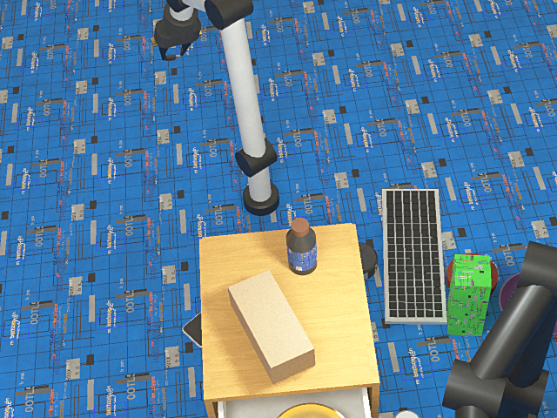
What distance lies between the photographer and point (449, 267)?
82.47 inches

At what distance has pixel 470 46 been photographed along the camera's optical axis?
2546mm

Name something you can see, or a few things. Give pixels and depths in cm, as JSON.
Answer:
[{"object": "box", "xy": [468, 294], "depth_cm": 189.4}, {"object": "bottle", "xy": [301, 247], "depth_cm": 161.9}]

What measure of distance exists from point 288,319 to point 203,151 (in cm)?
89.7

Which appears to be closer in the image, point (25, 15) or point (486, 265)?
point (486, 265)

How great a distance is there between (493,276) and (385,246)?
0.245 metres

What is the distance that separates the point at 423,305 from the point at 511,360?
18.30 inches

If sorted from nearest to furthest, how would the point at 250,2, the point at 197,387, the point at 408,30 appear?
the point at 250,2
the point at 197,387
the point at 408,30

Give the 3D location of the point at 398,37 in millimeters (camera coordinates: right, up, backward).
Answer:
(320, 459, -2585)

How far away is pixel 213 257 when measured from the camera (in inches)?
67.61

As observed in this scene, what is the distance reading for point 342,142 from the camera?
2.368m

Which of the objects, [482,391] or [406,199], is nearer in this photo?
[482,391]

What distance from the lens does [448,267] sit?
2095 millimetres

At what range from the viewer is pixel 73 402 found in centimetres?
197.8

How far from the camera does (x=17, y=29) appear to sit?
2.700m

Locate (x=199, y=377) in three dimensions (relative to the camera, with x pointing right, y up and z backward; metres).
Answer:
(-0.162, -0.347, -1.996)

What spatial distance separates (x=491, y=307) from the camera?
6.741 ft

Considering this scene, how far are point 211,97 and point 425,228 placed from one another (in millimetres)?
679
